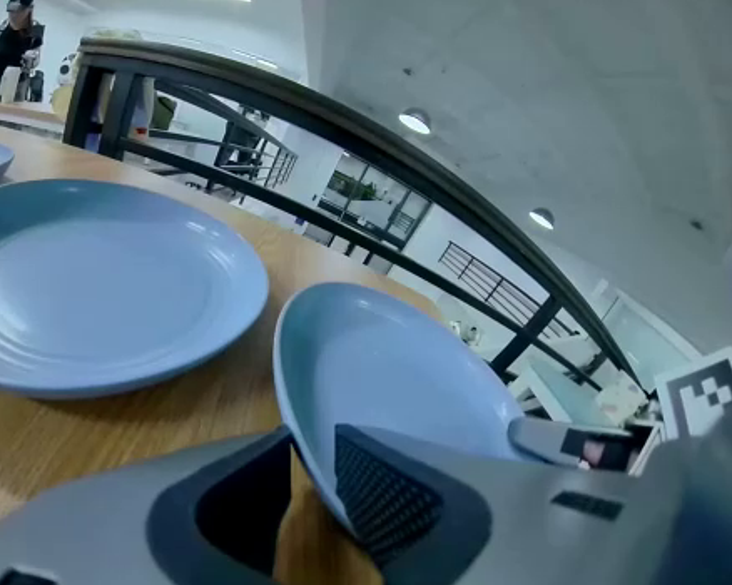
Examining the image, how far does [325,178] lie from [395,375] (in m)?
6.56

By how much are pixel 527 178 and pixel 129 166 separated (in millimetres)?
6217

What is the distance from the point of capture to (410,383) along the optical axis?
0.21m

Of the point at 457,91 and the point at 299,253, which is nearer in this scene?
the point at 299,253

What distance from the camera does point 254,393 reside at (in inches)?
5.13

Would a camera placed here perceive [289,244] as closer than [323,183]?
Yes

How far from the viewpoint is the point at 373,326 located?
0.24 m

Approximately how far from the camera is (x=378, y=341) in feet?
0.75

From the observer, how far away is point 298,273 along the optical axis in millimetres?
300

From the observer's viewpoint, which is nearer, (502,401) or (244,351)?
(244,351)

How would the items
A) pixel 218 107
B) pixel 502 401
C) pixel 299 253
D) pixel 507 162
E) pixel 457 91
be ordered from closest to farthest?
pixel 502 401, pixel 299 253, pixel 218 107, pixel 457 91, pixel 507 162

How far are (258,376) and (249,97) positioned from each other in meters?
0.54

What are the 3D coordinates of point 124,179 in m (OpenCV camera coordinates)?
(-0.348, -0.179, 0.251)

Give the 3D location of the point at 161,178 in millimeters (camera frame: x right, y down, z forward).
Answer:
(-349, -212, 331)

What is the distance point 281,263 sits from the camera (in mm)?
296

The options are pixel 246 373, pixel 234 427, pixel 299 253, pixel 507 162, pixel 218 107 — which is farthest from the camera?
pixel 507 162

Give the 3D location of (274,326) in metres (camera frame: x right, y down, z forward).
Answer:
(-0.073, 0.028, 0.192)

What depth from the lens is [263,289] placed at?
0.17 m

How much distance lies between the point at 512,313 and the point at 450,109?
4.13 m

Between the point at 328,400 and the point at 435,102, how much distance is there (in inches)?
209.67

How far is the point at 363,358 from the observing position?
20.3 cm

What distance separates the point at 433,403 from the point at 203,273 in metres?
0.23

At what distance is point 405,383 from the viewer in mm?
209
